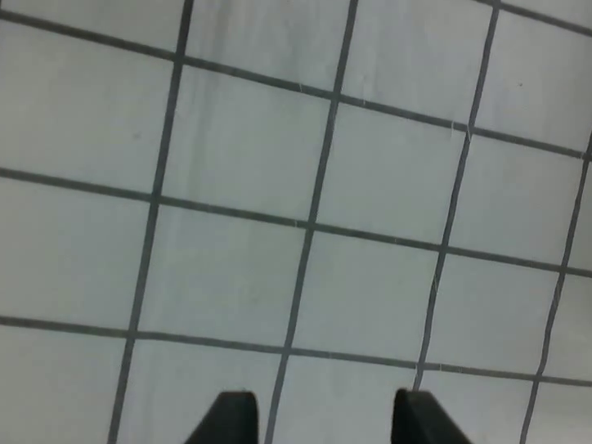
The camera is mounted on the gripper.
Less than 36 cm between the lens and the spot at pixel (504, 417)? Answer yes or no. Yes.
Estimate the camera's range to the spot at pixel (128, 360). Looking through the camera, the spot at pixel (128, 360) is about 20.4 cm away.
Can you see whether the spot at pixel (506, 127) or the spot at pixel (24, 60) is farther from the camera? Looking at the spot at pixel (506, 127) and the spot at pixel (24, 60), the one further back is the spot at pixel (506, 127).
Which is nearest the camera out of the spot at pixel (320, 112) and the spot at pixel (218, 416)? Comparing the spot at pixel (320, 112) and the spot at pixel (218, 416), the smaller distance from the camera belongs to the spot at pixel (218, 416).
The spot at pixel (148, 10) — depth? The camera is separated from the spot at pixel (148, 10) by 19.5 cm.
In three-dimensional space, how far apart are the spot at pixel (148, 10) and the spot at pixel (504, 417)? Straight-line distance, the spot at pixel (148, 10) to the spot at pixel (504, 417): 17.3 cm.
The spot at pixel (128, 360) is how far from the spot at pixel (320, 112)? The Euclidean distance from the spot at pixel (320, 112) to the spot at pixel (128, 360) measures 8.9 cm.
